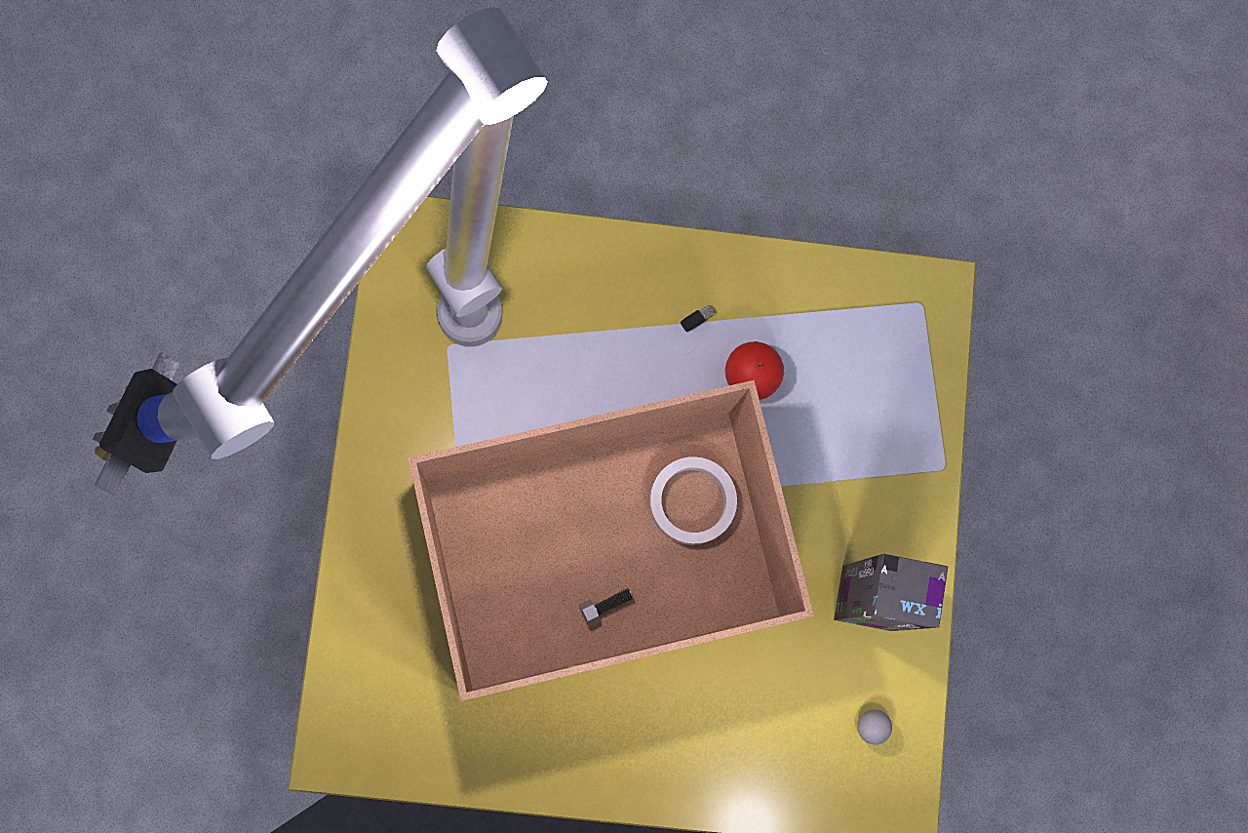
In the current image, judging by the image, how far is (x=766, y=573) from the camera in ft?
5.688

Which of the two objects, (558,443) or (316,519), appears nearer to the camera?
(558,443)

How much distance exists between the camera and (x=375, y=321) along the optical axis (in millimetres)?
1758

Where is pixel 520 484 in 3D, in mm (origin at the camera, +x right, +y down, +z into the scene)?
(-122, 79, 1732)

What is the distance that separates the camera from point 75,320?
2.668 meters

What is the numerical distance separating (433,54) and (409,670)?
1474mm

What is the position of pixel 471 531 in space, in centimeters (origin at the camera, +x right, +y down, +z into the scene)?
(-17.8, 13.3, 172.0)

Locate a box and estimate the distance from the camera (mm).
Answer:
[891,593], 1538 mm

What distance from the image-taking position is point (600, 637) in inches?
67.30

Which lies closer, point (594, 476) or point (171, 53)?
point (594, 476)

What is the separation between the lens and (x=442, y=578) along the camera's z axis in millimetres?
1555

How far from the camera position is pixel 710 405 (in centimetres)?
165.7

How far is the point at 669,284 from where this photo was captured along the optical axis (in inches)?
70.42

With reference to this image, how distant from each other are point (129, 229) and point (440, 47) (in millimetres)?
1799

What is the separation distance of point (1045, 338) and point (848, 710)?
128.2 centimetres

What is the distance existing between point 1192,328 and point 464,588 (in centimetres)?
170.9

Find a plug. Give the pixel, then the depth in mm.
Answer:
(696,318), 1767 mm

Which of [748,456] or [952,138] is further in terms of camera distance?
[952,138]

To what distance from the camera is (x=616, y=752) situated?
1695mm
